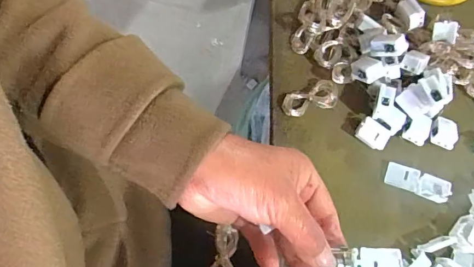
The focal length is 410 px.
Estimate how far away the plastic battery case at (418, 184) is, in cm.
35.5
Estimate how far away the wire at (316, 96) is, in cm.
36.8
